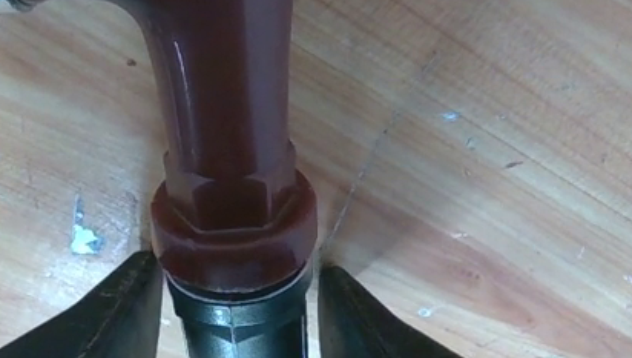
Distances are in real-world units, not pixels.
The distance of pixel x=299, y=283 from pixel x=333, y=179 is about 1 inch.
In this image, the depth of pixel x=388, y=43 is roughly 4 inches.
From the viewpoint of this photo, pixel x=299, y=283 is 4 inches away.
Between pixel x=226, y=43 and pixel x=298, y=285, the lens is nearest to pixel x=226, y=43.
